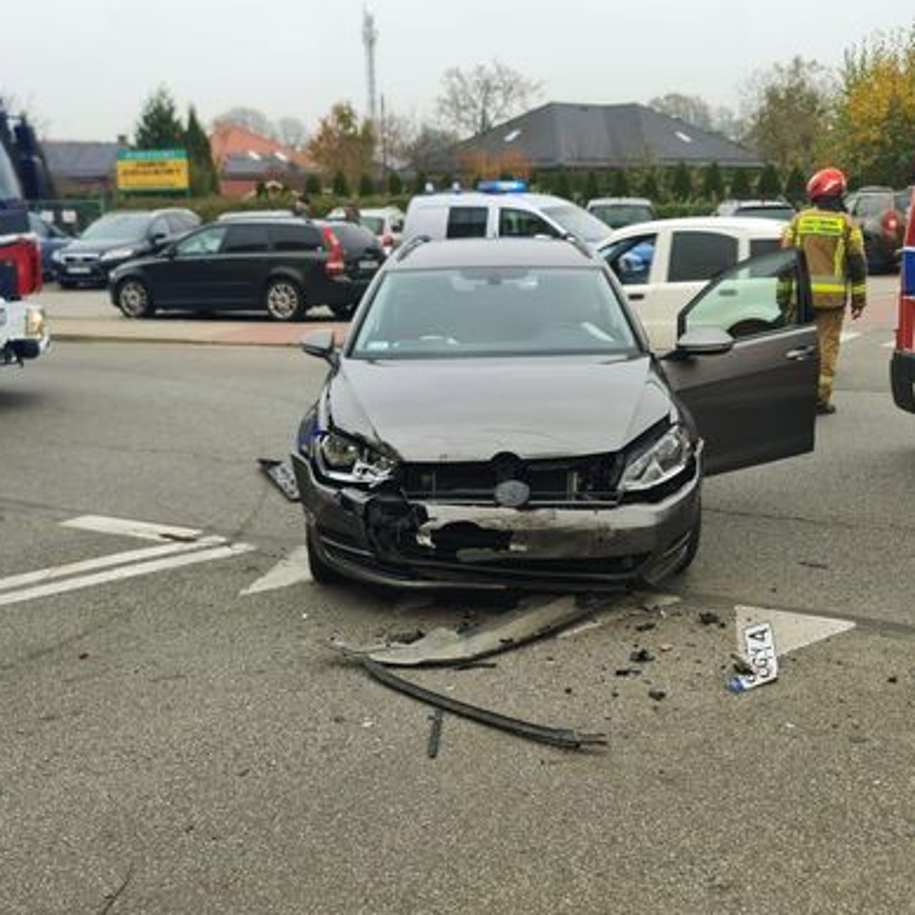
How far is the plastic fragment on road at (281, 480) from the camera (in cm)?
787.9
